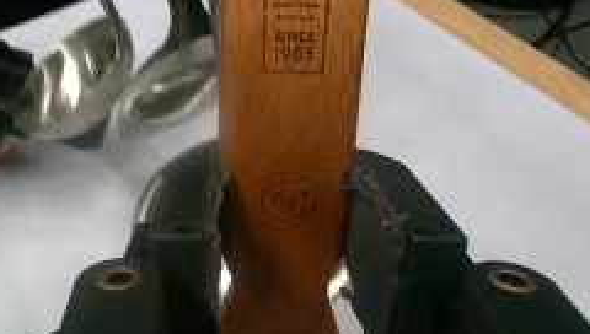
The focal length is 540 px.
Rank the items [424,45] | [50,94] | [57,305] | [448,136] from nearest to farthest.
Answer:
[50,94], [57,305], [448,136], [424,45]

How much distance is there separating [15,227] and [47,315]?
0.072 m

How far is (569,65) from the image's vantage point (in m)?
1.469

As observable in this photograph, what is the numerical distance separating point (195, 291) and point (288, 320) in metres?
0.030

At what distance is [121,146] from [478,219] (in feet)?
0.818

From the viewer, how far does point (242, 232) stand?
95mm

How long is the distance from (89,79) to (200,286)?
0.699ft

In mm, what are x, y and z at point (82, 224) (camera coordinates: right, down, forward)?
(-141, 38, 340)

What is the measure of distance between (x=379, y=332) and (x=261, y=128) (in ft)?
0.124

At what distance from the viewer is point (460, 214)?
0.354 meters

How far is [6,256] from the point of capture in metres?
0.321

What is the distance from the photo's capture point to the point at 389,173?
9.6 centimetres

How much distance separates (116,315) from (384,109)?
0.369 m

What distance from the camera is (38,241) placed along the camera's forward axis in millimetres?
330

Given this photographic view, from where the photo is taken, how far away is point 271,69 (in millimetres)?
90

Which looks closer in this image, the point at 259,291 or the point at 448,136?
the point at 259,291

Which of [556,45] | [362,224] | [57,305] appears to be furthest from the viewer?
[556,45]

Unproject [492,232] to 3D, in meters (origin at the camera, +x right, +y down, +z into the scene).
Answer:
(0.121, 0.041, 0.347)

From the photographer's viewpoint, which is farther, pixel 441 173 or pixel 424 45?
pixel 424 45

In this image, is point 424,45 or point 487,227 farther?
point 424,45

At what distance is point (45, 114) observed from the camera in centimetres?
26.0

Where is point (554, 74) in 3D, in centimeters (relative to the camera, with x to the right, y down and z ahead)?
(21.3, -7.7, 47.2)

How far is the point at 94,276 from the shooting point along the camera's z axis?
6.8 cm
